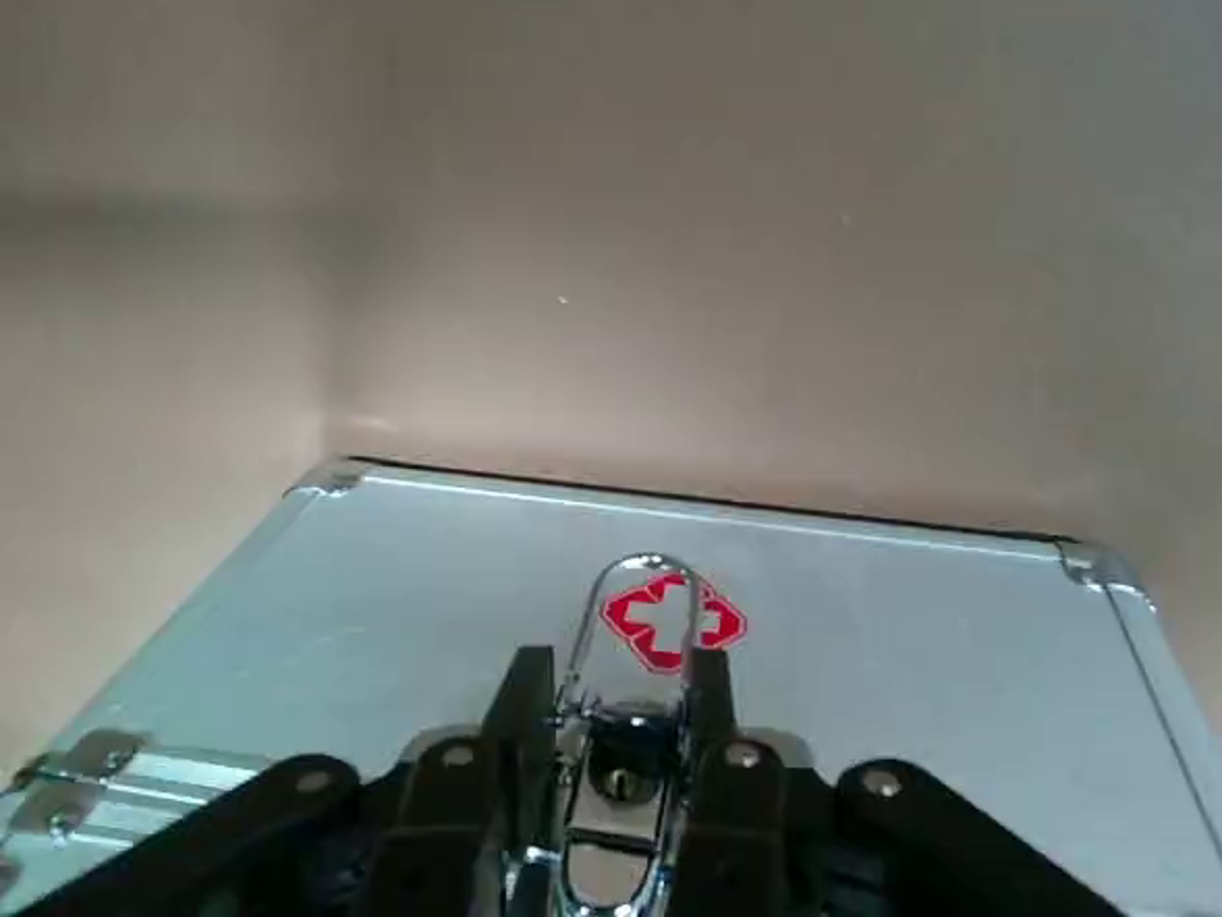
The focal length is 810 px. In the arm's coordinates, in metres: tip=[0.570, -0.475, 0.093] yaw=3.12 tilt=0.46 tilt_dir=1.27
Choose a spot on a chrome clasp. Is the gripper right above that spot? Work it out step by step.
Chrome clasp: at (615, 857)
Spot straight below the gripper: (624, 691)
Error right in the image ≈ 0.003 m
Error up in the image ≈ -0.006 m
Image right, in the arm's axes = (cos(yaw), sin(yaw)) = (cos(3.12), sin(3.12)) = (-1.000, 0.022)
Image up, in the arm's axes = (-sin(yaw), cos(yaw)) = (-0.022, -1.000)
Move = error right · image right + error up · image up = 0.003 · (-1.000, 0.022) + (-0.006) · (-0.022, -1.000) = (-0.003, 0.006) m
New position = tip + move = (0.570, -0.475) + (-0.003, 0.006) = (0.567, -0.469) m
Distance to move = √((-0.003)² + 0.006²) = 0.007 m
Lined up (within 0.02 m)? 0.007 < 0.02, so yes
